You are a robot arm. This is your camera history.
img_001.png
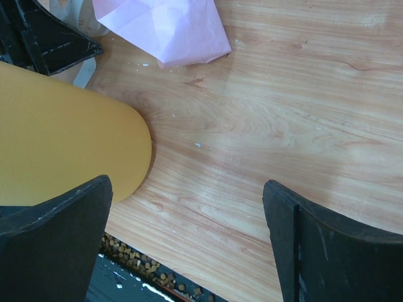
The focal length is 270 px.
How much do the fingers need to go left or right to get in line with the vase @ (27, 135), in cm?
11.0 centimeters left.
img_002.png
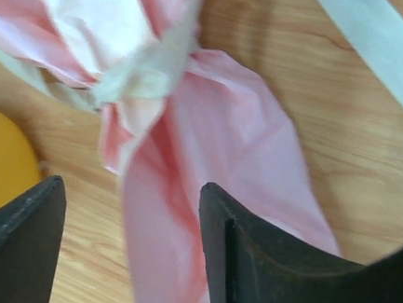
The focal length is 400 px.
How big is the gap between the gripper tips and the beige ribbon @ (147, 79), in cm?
The gap is 6.0 centimeters.
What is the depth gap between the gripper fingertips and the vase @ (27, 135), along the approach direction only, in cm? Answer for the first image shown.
Around 4.2 centimeters to go.
